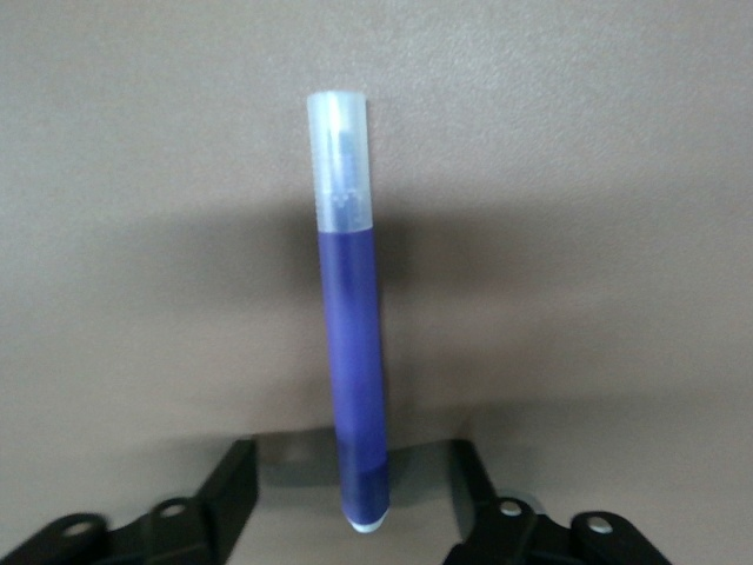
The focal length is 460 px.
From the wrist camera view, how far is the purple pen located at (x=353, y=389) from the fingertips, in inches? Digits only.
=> 1.8
